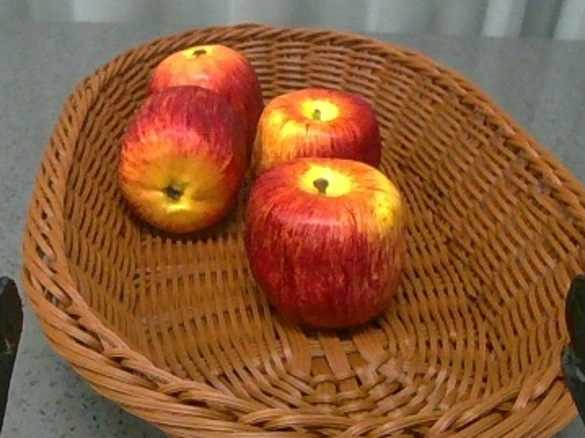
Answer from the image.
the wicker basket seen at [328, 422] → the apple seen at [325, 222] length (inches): 4
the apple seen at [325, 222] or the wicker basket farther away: apple
